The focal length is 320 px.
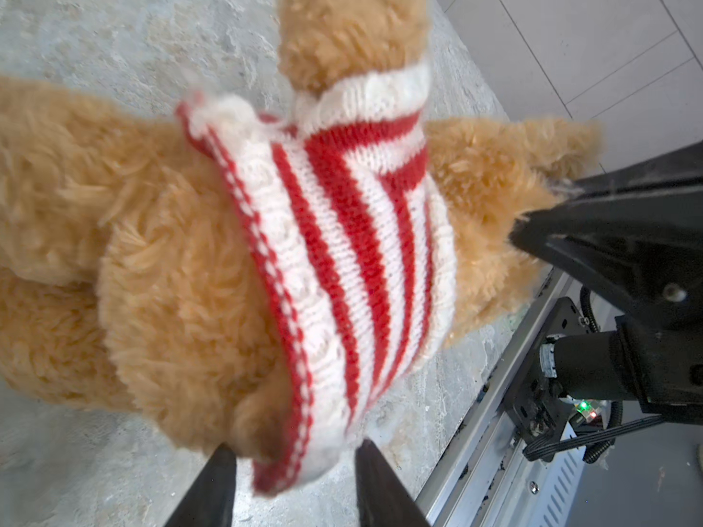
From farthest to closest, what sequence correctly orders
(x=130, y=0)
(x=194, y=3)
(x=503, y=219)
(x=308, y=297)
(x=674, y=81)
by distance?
(x=674, y=81)
(x=194, y=3)
(x=130, y=0)
(x=503, y=219)
(x=308, y=297)

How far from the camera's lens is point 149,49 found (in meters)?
0.23

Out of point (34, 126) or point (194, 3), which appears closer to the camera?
point (34, 126)

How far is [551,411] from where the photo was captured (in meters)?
0.37

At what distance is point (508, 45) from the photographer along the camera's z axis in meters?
0.58

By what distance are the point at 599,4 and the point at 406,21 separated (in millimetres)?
580

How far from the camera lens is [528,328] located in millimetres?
412

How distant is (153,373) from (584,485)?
0.47 metres

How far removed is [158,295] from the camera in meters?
0.07

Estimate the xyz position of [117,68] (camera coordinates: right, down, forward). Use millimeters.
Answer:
(-175, -136, 215)

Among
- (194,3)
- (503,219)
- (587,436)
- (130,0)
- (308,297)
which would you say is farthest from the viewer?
(587,436)

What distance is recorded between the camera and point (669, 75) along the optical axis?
0.51 metres

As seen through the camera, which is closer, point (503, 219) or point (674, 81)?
point (503, 219)

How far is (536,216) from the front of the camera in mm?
141

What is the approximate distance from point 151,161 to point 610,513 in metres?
0.54

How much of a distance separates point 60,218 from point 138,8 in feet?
0.85

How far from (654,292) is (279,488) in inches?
6.39

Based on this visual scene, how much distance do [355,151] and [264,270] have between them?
0.132 ft

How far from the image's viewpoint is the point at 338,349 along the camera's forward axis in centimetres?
7.3

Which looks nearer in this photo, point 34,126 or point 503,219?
point 34,126

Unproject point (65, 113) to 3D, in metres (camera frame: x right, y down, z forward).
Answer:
(-0.083, -0.041, 0.081)

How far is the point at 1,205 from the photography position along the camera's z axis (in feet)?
0.25

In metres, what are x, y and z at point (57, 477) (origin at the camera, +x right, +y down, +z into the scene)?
(-0.150, 0.102, 0.136)
